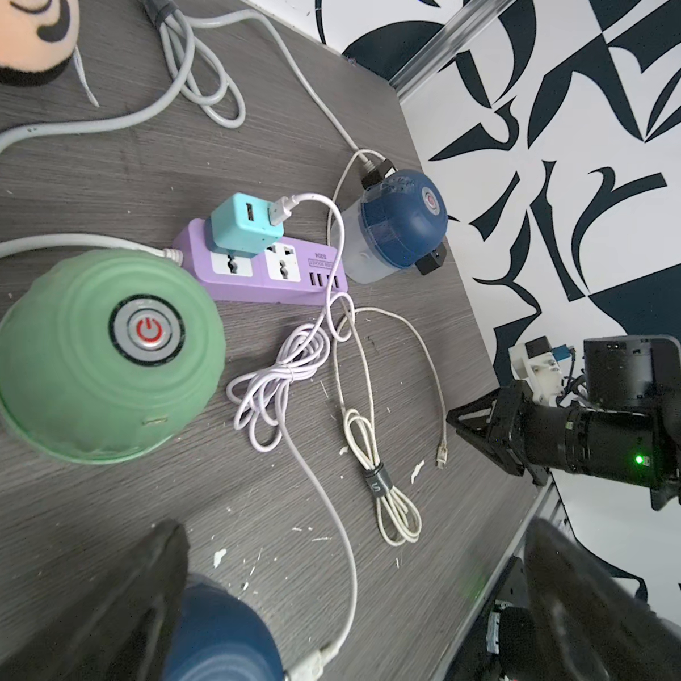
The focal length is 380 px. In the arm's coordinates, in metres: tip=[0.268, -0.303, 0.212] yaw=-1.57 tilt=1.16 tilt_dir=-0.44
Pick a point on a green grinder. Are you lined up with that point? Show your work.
Green grinder: pixel (107, 354)
Going straight down, the gripper lands at: (110, 549)
Error right in the picture ≈ -0.050 m
Error up in the picture ≈ 0.058 m
Picture right, in the arm's axes = (cos(yaw), sin(yaw)) = (cos(-1.57), sin(-1.57)) = (0.001, -1.000)
Picture up, in the arm's axes = (-sin(yaw), cos(yaw)) = (1.000, 0.001)
Move = error right × picture right + error up × picture up = -0.050 × (0.001, -1.000) + 0.058 × (1.000, 0.001) = (0.058, 0.050) m
Target = tip + move = (0.268, -0.303) + (0.058, 0.050) = (0.326, -0.253) m
Distance to move = √(0.058² + 0.050²) = 0.077 m
Lined up (within 0.02 m)? 0.077 ≥ 0.02, so no
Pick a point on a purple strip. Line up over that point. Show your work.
Purple strip: pixel (258, 288)
Going straight down, the gripper lands at: (110, 549)
Error right in the picture ≈ 0.053 m
Error up in the picture ≈ 0.176 m
Picture right, in the arm's axes = (cos(yaw), sin(yaw)) = (cos(-1.57), sin(-1.57)) = (0.001, -1.000)
Picture up, in the arm's axes = (-sin(yaw), cos(yaw)) = (1.000, 0.001)
Move = error right × picture right + error up × picture up = 0.053 × (0.001, -1.000) + 0.176 × (1.000, 0.001) = (0.176, -0.053) m
Target = tip + move = (0.268, -0.303) + (0.176, -0.053) = (0.444, -0.356) m
Distance to move = √(0.176² + (-0.053)²) = 0.184 m
Lined up to begin with (within 0.02 m)? 0.184 ≥ 0.02, so no
